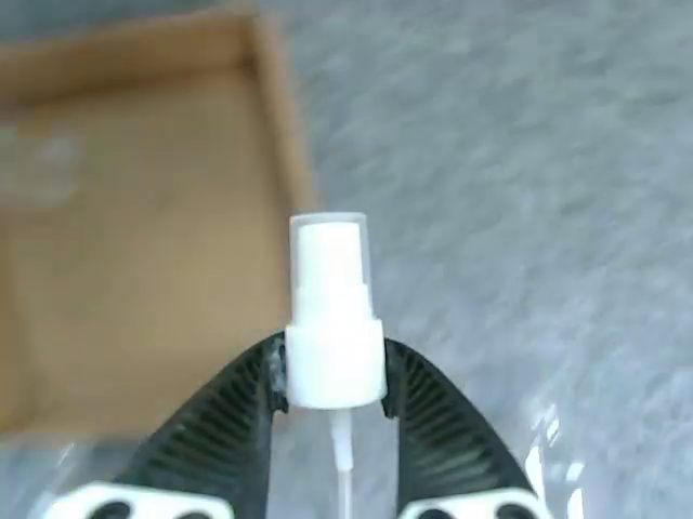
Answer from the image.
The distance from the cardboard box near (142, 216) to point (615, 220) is 0.210 meters.
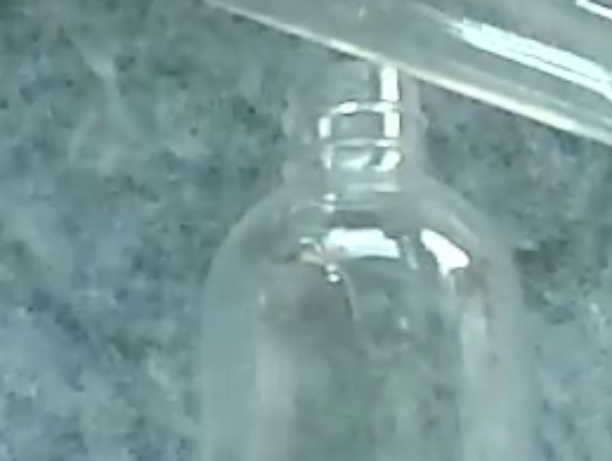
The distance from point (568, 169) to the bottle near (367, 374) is 0.053 meters.
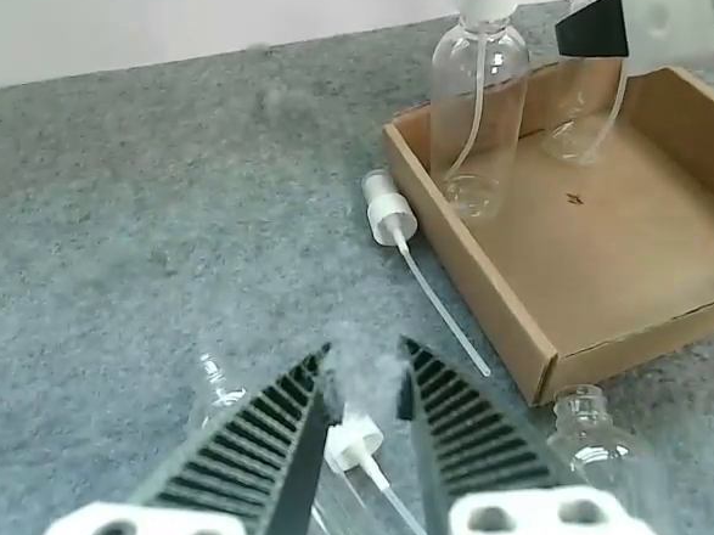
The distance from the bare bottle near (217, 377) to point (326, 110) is 0.194 meters.
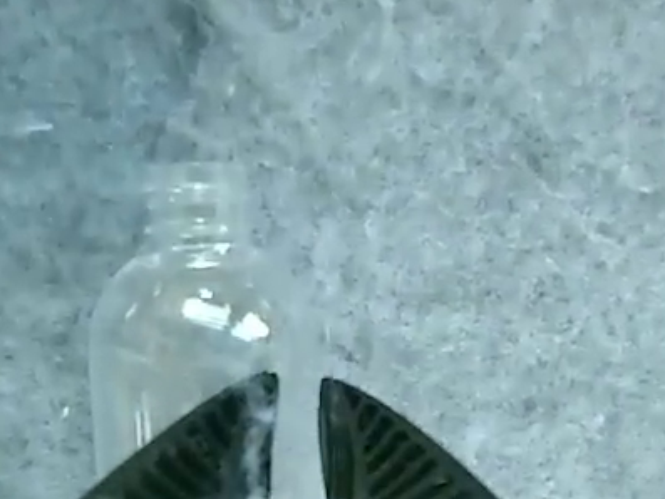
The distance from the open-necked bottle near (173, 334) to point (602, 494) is 0.107 meters.
